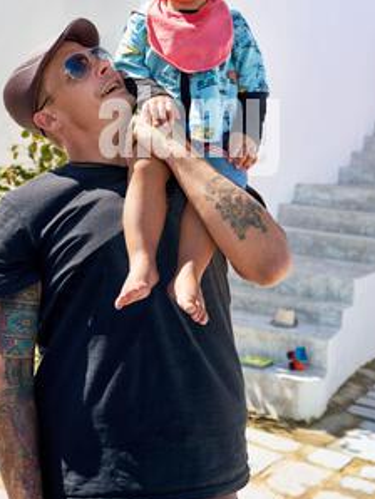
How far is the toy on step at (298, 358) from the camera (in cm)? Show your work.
Edges: (298, 346), (298, 371)
True size ≈ 19.6 cm
Size in pixels = 371 - 346 = 25 px
Focal length ≈ 690 px
Distance = focal length · true size / size in pixels = 690 · 19.6 / 25 = 541.0 cm
